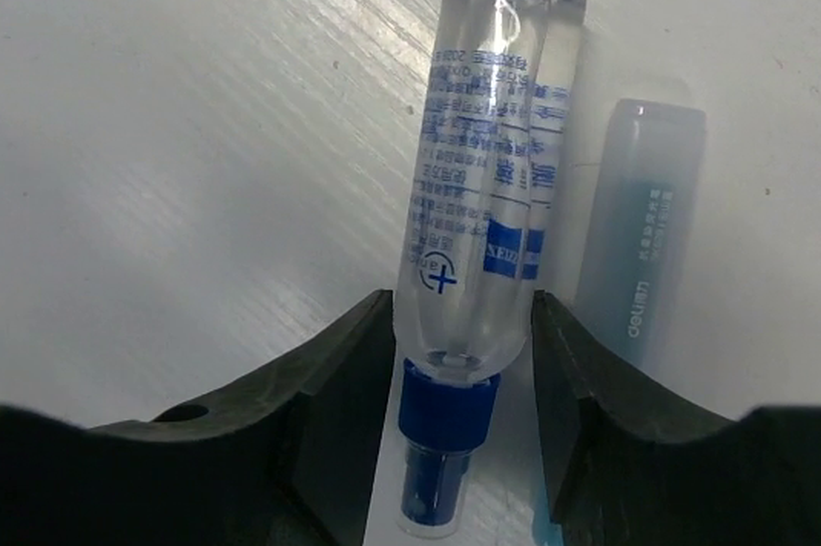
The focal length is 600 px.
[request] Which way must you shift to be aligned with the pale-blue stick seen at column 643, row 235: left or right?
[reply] right
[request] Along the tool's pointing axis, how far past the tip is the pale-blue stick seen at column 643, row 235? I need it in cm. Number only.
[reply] 0.9
